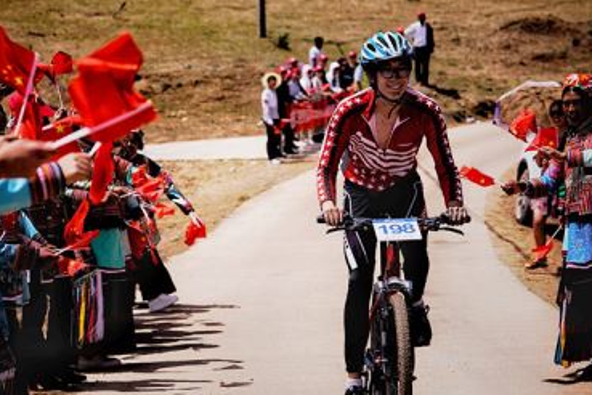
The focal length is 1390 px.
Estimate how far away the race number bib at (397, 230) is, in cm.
729.3
